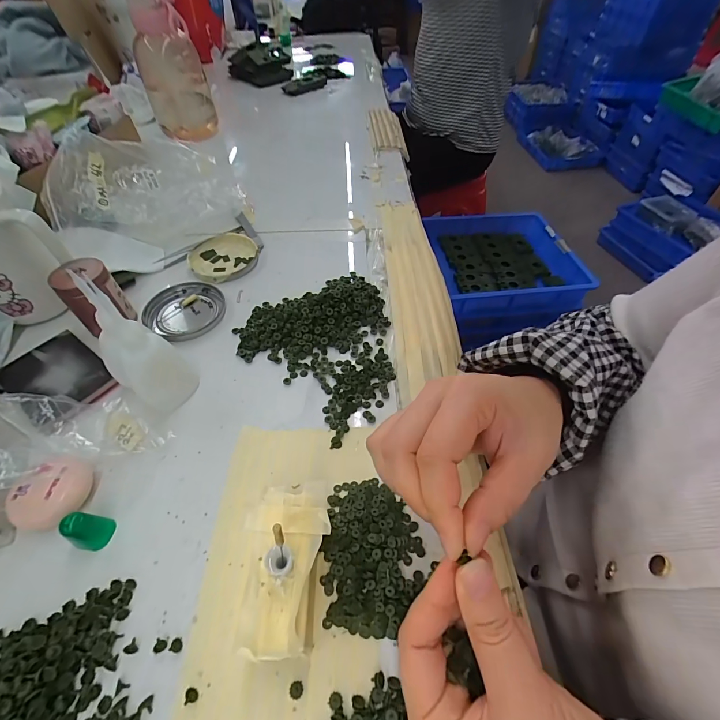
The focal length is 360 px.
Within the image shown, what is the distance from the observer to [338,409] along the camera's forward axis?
0.299m

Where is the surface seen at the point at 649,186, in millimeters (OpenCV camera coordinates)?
(1531, -919, 1893)

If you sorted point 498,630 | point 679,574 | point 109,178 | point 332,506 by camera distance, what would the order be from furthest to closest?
point 109,178
point 332,506
point 679,574
point 498,630

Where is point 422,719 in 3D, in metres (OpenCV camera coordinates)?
(0.026, 0.151, 0.150)

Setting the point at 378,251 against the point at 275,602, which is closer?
the point at 275,602

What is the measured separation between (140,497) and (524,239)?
1.179m

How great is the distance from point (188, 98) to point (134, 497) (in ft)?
2.296

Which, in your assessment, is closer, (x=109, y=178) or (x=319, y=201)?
(x=109, y=178)

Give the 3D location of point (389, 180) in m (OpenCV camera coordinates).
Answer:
(0.046, -0.278, 0.553)

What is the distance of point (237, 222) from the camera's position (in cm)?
47.9

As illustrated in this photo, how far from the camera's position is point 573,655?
0.251 metres

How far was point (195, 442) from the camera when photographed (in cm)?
28.1

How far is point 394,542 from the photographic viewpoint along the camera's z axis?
234 mm

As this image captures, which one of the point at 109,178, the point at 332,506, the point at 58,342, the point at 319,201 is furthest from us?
the point at 319,201

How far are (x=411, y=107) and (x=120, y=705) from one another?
1.400 meters

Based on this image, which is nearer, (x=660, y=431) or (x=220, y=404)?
(x=660, y=431)

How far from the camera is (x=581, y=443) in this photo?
21.3 cm

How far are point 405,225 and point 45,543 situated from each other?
1.531ft

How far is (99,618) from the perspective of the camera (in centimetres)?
21.0

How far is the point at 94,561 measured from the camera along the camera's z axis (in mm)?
232

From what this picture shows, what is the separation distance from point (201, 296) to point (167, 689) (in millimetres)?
322

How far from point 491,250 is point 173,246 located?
0.906 m

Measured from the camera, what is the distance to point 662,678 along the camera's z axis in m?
0.174
